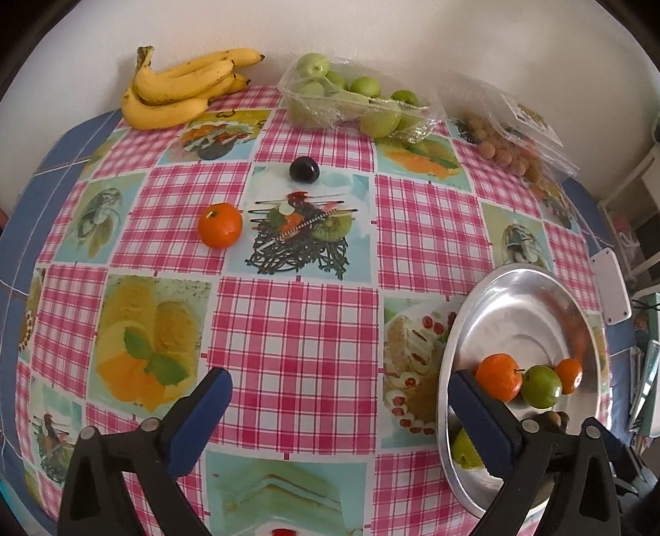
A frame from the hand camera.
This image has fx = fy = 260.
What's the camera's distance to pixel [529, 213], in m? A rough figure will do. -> ~0.27 m
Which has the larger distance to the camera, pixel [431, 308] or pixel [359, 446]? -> pixel [431, 308]
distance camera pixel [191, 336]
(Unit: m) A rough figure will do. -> ~0.17 m
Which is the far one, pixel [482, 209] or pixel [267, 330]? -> pixel [482, 209]
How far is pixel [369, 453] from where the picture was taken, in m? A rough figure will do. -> ~0.15 m
